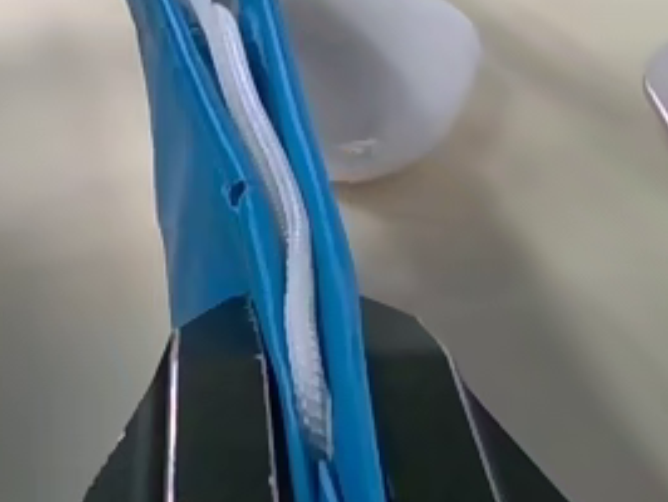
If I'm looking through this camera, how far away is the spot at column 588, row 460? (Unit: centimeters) Close to 19 cm.
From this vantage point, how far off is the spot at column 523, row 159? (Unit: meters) Around 0.28 m.
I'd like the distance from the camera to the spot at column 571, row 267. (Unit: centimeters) Looks like 24 cm.
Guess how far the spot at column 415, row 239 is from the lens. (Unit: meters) Roughly 0.25 m from the viewpoint.
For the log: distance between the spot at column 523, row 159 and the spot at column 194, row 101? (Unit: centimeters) It comes to 17 cm.
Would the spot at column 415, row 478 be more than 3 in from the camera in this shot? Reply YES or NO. NO
